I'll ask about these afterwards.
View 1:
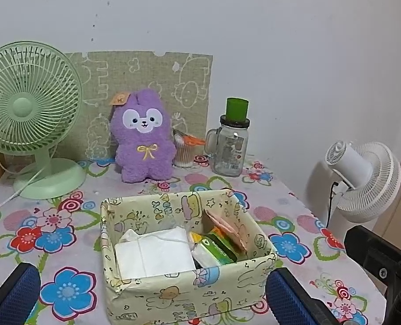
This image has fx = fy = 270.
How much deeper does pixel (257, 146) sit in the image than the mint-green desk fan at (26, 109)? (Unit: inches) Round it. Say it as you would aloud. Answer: eighteen inches
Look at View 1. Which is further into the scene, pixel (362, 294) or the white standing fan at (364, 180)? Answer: the white standing fan at (364, 180)
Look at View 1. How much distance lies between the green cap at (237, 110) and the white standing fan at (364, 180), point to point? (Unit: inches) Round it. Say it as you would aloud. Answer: twenty inches
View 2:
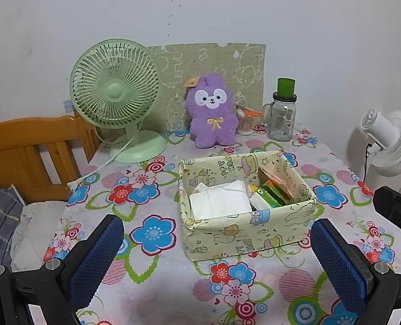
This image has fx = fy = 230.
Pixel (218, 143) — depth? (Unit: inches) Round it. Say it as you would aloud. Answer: twenty-five inches
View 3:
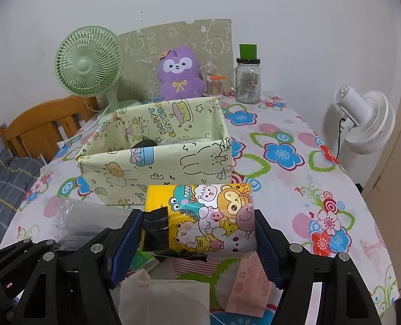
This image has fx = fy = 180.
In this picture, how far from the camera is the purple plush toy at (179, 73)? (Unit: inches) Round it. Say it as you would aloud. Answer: nineteen inches
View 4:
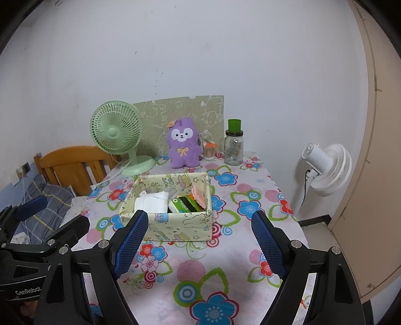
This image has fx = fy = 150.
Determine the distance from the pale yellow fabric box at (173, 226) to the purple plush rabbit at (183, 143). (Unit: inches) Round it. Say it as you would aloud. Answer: sixteen inches
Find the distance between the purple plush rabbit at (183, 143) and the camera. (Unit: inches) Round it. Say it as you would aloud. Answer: twenty-four inches
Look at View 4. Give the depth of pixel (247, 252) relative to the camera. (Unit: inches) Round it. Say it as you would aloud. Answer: twelve inches
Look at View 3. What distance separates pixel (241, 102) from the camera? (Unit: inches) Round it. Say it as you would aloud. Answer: twenty-one inches
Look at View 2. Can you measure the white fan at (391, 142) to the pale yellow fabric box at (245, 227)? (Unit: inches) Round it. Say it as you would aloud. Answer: thirty inches
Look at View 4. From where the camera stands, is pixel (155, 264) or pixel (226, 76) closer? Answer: pixel (155, 264)
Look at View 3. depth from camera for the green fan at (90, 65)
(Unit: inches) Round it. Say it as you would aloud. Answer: fourteen inches
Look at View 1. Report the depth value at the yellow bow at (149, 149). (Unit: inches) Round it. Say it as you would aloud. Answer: twenty-three inches
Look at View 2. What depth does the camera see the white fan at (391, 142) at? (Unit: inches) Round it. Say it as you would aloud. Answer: twenty-five inches
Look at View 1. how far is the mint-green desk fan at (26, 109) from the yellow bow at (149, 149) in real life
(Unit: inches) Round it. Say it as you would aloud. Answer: eleven inches
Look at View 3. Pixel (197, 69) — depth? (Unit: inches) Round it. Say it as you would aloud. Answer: twenty inches
